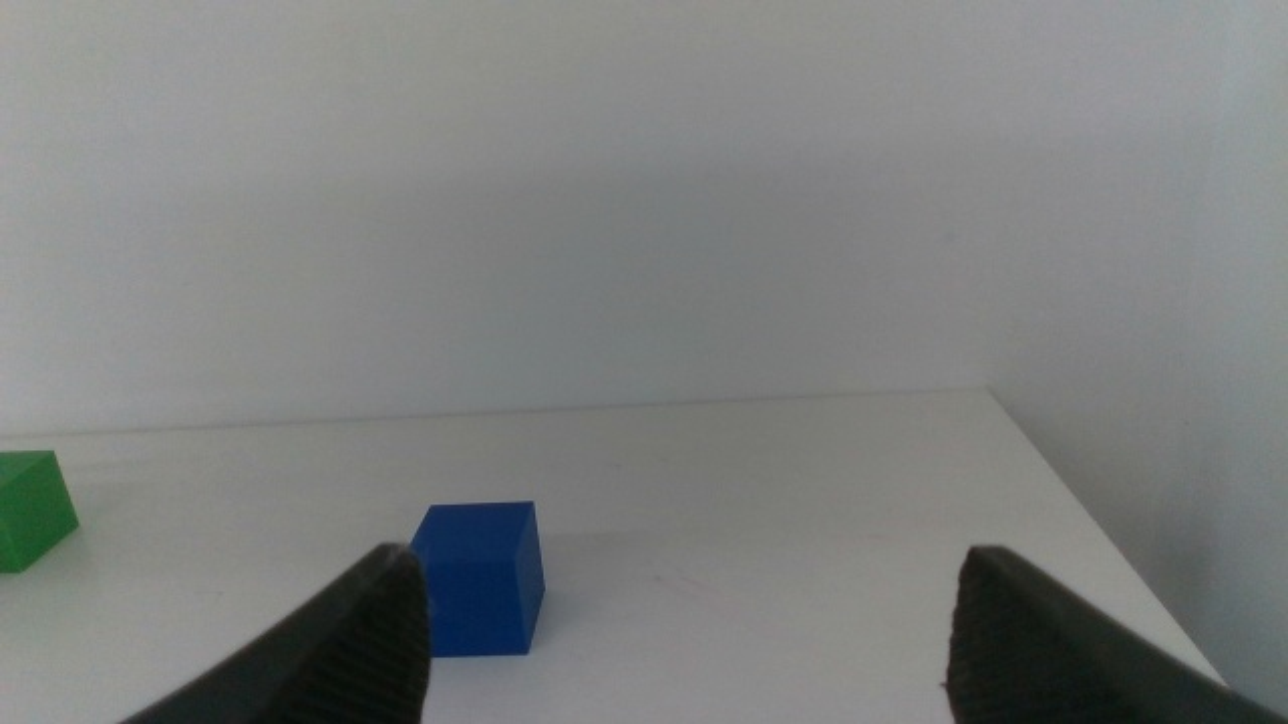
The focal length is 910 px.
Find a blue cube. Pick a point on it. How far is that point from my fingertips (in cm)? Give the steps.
Where the fingertips would meet: at (686, 611), depth ≈ 11.9 cm
Blue cube: at (479, 576), depth ≈ 39.3 cm
Forward = object depth - fingertip depth = 39.3 - 11.9 = 27.4 cm
Right of the fingertips ≈ -7.2 cm
Down from the fingertips ≈ 5.9 cm
Straight-line distance = sqrt(forward^2 + right^2 + down^2) = sqrt(27.4^2 + (-7.2)^2 + 5.9^2) = 28.9 cm
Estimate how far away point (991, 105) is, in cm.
59.1
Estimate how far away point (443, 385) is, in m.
0.68
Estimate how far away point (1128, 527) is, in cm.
69.2
